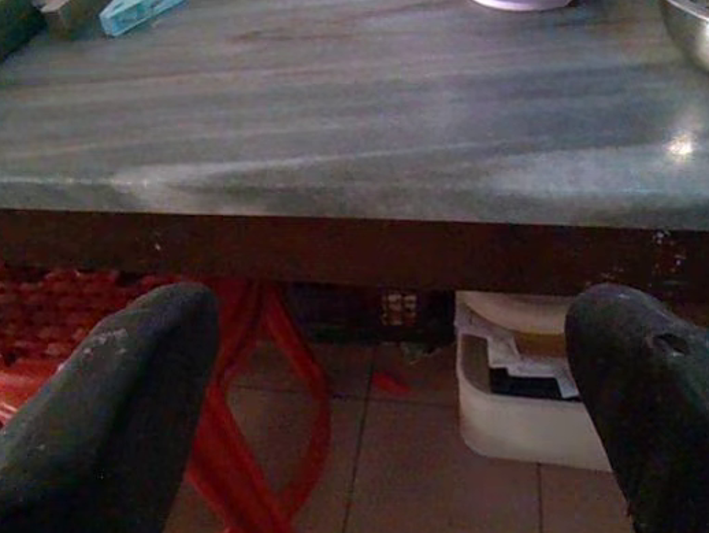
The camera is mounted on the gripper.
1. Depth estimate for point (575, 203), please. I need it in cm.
18.7 cm.
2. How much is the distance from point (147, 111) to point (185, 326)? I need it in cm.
19.8 cm.
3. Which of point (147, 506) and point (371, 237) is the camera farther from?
Point (371, 237).
